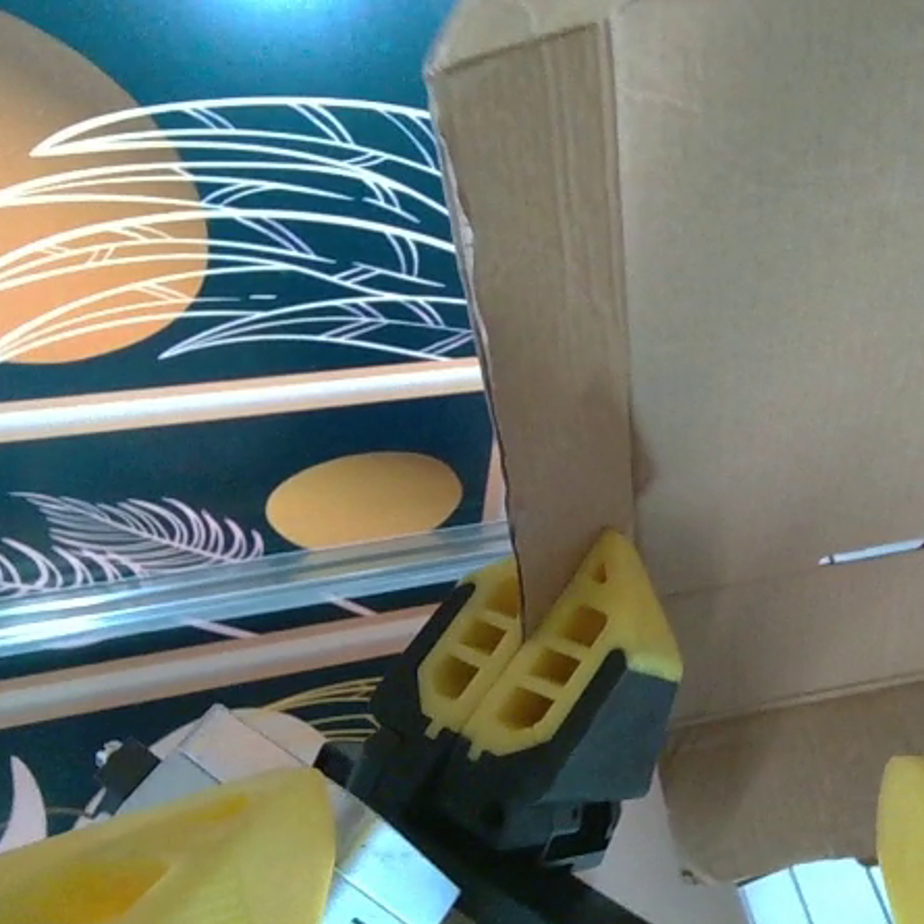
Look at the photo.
How far left or right of the fingertips is the box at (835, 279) (centimeters)?
right 5.6

Distance from the jaw tips to the box along the approach axis (centimeters)? Just the number.
12.4

Up or down in the image to point at the box?
up

